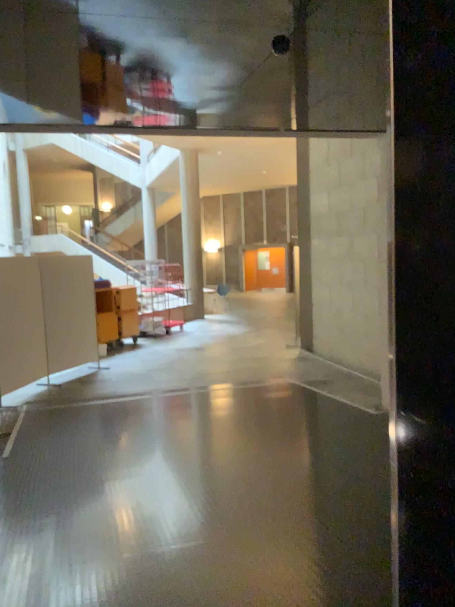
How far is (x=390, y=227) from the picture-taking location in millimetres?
1111

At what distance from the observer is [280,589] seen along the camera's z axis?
97.9 inches

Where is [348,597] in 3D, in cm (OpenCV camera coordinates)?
(52, 126, 240)

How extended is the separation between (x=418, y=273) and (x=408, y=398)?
238 millimetres

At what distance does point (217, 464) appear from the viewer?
410 centimetres

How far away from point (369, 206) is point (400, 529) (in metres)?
0.67

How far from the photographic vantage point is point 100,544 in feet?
9.81

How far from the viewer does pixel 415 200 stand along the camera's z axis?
103 cm

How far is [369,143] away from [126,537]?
265cm

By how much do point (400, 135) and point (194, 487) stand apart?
3.15m

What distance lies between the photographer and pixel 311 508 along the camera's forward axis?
335cm

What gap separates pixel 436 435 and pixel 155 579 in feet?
6.79

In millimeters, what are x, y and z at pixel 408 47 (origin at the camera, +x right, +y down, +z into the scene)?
(329, -467, 1025)

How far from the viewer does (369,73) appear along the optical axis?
1.14m

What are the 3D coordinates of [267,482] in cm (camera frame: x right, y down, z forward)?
(27, 122, 381)

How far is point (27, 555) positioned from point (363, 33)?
2892 millimetres

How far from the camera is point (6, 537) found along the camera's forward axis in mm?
3120

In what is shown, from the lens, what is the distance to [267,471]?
3973 mm
